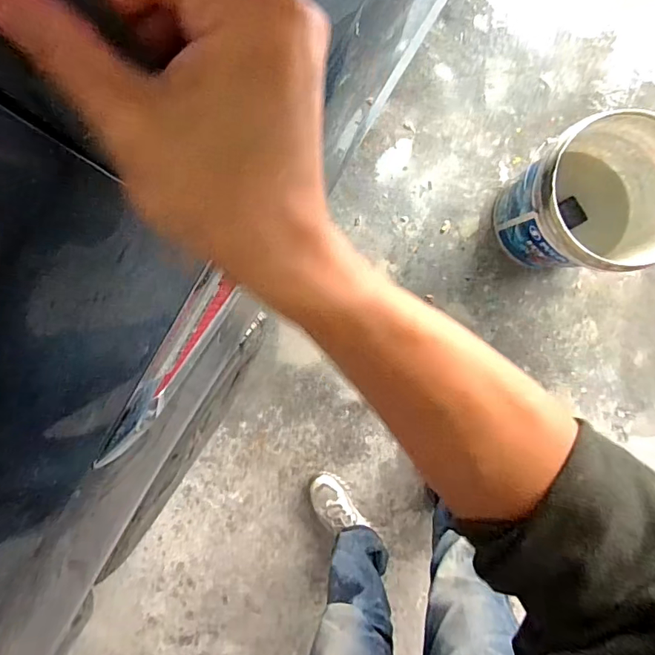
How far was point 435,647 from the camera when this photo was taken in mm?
710

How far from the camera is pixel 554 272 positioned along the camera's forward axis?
1.249 meters

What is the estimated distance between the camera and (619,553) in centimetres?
20.6

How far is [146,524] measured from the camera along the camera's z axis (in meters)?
1.040

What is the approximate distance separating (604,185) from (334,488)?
3.359 ft

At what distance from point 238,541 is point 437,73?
1397 millimetres

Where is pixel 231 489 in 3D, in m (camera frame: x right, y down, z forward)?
(-0.270, 0.446, 1.303)

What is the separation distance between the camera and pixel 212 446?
1294 mm

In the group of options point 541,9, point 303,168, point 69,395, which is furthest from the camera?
point 541,9

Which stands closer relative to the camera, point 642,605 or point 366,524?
point 642,605

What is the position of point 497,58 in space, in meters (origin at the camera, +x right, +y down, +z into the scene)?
(0.461, -0.739, 1.192)

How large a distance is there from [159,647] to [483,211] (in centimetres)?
150.0

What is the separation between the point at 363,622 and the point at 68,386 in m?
0.820

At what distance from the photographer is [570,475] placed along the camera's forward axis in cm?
21.8

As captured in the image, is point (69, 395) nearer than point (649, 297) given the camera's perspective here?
Yes

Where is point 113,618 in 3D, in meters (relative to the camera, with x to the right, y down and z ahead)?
(-0.597, 0.801, 1.322)

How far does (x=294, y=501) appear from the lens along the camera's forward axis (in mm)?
1302

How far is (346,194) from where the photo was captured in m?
1.223

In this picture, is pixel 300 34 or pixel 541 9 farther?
pixel 541 9

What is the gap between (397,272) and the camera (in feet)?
4.068

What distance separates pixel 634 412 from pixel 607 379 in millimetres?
118

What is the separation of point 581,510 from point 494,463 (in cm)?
4.1

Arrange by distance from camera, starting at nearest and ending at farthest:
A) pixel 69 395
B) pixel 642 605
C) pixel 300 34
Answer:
1. pixel 300 34
2. pixel 642 605
3. pixel 69 395
